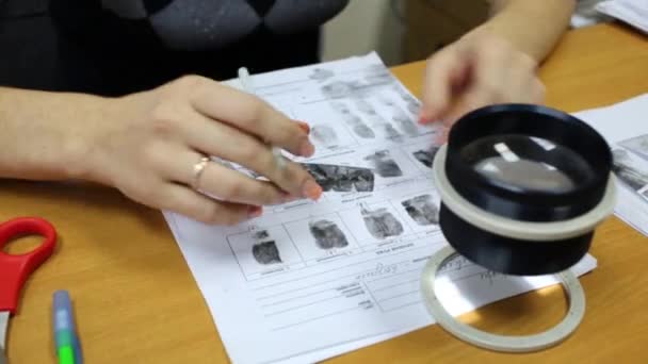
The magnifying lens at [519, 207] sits 536 millimeters from the camera.
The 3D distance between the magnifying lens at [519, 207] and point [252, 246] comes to 200 millimeters.
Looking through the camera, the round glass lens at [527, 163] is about 569 millimeters away.
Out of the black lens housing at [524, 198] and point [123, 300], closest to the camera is the black lens housing at [524, 198].
